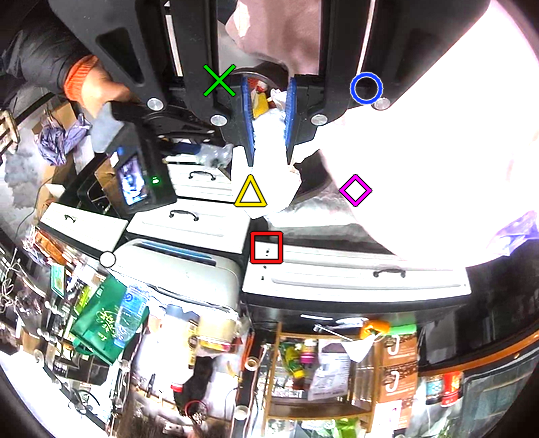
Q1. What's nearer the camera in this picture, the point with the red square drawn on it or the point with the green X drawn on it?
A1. The point with the green X drawn on it

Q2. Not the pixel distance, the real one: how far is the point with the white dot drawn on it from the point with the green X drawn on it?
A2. 71.8 centimeters

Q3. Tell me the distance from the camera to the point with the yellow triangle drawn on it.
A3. 13.5 centimeters

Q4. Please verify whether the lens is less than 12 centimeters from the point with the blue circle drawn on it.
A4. Yes

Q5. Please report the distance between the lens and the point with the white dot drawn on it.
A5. 51.9 centimeters

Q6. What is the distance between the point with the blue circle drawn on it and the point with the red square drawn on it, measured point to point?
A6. 51.3 centimeters

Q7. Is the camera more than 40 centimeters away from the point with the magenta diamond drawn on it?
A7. No

